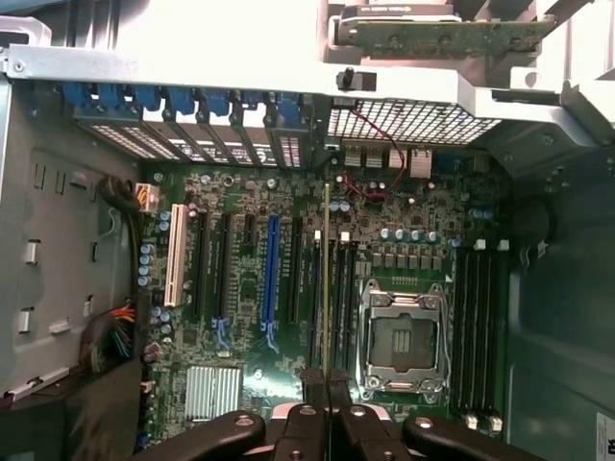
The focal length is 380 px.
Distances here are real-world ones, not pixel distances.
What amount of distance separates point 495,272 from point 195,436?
12.24 inches

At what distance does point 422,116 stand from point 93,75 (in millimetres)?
191

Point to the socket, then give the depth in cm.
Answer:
(404, 335), 32.4 cm

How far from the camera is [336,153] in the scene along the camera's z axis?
0.33 m

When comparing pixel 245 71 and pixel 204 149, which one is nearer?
pixel 245 71

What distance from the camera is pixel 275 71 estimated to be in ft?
0.61

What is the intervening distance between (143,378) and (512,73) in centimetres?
34.9

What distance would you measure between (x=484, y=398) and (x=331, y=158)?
0.804ft

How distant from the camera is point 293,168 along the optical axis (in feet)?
1.08

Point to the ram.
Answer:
(327, 279)

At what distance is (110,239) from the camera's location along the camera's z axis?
0.971ft

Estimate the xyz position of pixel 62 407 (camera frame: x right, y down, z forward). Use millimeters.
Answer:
(-136, 97, 209)

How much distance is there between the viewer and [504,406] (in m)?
0.32

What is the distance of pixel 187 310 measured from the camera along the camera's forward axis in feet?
1.08

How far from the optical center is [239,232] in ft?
1.09

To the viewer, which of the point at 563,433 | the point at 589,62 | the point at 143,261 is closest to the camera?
the point at 563,433

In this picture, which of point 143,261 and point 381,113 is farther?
point 143,261

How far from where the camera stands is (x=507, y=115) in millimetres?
201

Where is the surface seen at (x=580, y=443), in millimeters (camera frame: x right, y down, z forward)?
(173, 132, 237)
